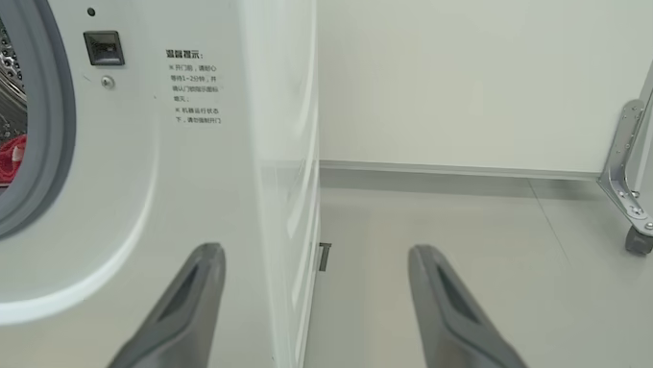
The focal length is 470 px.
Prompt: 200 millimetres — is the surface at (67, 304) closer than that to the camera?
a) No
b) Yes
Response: a)

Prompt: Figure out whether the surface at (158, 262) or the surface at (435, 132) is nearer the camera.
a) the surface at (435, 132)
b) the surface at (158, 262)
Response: b)

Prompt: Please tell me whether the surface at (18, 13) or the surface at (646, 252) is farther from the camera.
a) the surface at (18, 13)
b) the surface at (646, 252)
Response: b)

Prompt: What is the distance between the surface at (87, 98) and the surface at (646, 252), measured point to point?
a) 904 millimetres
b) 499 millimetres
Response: a)

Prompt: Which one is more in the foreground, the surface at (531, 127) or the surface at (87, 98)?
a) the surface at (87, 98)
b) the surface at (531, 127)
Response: a)

